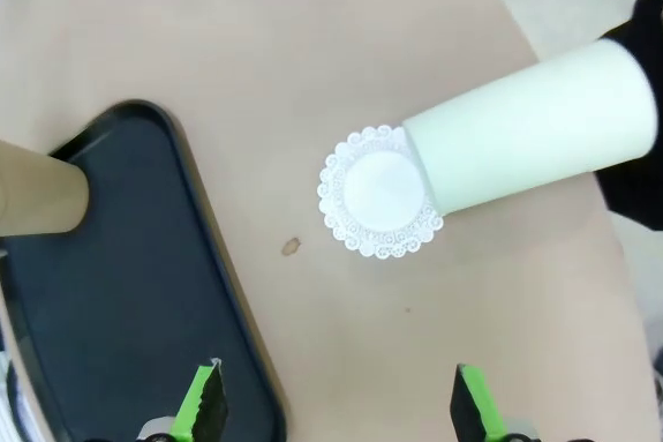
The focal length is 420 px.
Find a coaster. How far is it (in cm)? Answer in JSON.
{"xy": [381, 194], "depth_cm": 29.6}
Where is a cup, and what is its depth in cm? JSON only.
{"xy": [529, 126], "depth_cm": 21.2}
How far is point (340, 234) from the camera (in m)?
0.305
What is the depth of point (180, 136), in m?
0.319
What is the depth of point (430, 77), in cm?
28.3
